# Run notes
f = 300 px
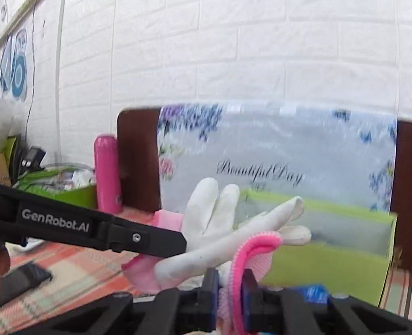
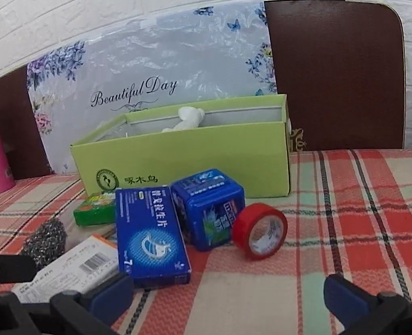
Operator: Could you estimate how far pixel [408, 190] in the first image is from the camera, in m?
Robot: 0.383 m
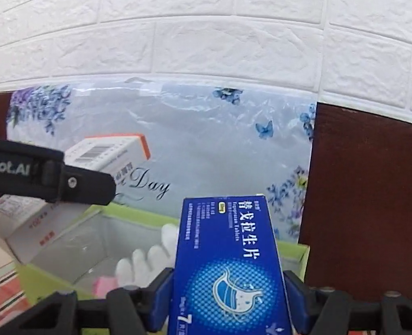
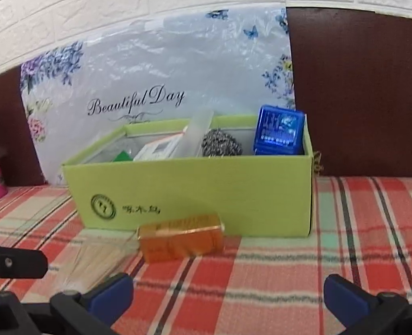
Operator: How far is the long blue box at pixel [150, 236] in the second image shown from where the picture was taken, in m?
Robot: 0.238 m
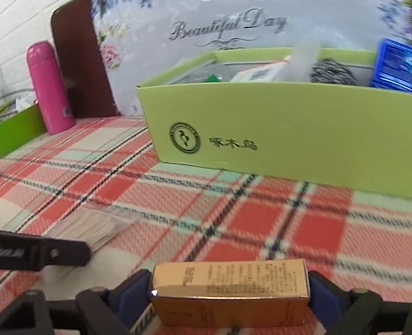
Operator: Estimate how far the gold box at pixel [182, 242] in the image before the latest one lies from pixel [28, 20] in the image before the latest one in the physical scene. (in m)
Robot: 0.525 m
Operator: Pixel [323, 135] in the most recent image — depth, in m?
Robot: 0.212 m
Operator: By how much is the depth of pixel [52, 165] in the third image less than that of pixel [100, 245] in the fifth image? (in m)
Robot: 0.105 m
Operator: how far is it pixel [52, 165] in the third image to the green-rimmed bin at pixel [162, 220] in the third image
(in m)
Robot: 0.242 m
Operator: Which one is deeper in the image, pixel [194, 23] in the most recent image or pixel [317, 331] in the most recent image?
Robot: pixel [194, 23] in the most recent image
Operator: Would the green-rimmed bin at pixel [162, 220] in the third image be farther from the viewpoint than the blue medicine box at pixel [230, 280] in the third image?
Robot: yes
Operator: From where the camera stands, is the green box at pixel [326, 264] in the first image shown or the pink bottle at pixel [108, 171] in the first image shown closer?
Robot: the green box
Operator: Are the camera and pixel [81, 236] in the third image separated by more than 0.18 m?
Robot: yes
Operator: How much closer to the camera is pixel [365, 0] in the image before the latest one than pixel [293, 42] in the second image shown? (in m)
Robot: 0.075 m
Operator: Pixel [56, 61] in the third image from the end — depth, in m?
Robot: 0.406 m
